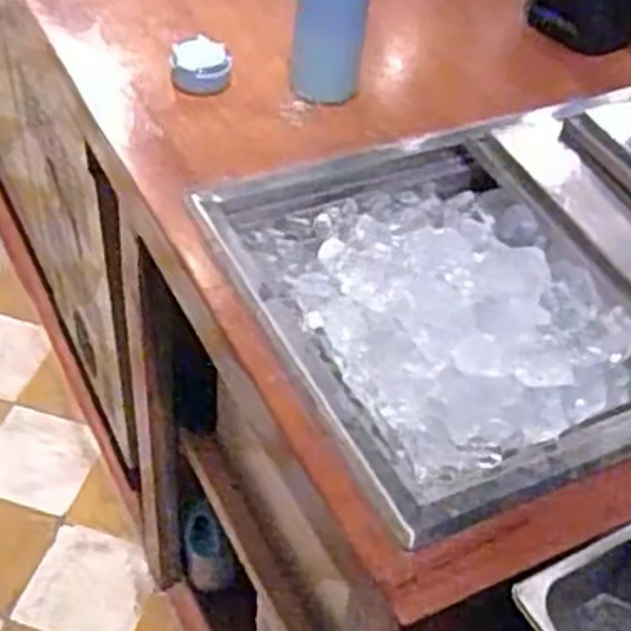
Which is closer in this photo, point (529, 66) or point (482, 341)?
point (482, 341)

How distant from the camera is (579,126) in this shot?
1.065 meters

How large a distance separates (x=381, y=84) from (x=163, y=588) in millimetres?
875

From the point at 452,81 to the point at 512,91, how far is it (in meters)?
0.085

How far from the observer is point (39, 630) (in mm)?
1532

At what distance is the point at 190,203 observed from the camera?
3.148 feet

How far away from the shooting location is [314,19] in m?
1.143

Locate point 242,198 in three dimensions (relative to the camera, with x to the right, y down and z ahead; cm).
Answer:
(-7.5, -11.8, 99.2)

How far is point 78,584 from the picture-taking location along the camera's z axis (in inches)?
62.28

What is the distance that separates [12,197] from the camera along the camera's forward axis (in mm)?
2315

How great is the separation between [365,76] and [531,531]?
821 mm

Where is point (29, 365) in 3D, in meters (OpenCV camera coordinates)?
(-0.568, 0.100, 1.901)

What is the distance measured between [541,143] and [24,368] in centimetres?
118.0

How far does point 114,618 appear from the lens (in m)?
1.544

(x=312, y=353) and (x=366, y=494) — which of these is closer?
(x=366, y=494)

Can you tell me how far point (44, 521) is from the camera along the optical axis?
166.8 centimetres

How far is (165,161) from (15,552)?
876 millimetres

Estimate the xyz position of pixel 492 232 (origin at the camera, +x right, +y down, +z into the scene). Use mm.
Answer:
(183, -85, 988)

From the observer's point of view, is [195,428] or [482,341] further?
[195,428]

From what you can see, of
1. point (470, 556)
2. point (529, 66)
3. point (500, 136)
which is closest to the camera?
point (470, 556)

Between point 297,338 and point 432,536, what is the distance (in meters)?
0.242

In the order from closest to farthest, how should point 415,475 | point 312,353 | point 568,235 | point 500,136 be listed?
point 415,475, point 312,353, point 568,235, point 500,136

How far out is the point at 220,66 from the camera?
3.578 feet
